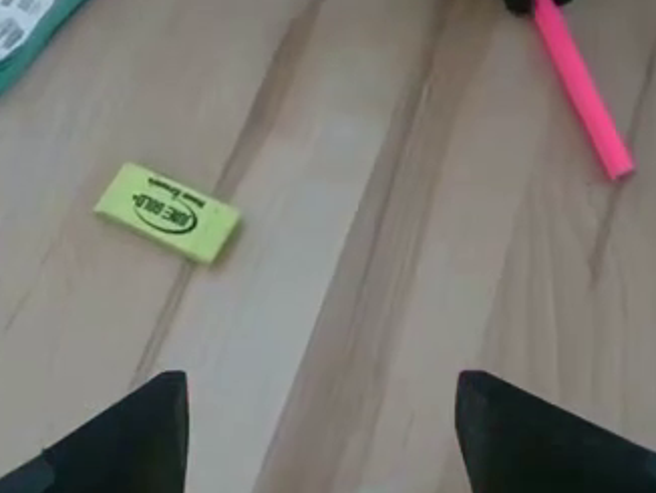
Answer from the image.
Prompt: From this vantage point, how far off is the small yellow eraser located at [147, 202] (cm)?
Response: I'd estimate 21.4 cm.

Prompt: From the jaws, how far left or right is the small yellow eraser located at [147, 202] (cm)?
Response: 4.9 cm left, approximately.

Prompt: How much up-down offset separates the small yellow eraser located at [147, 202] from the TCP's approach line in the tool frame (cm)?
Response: You need 0.9 cm up.

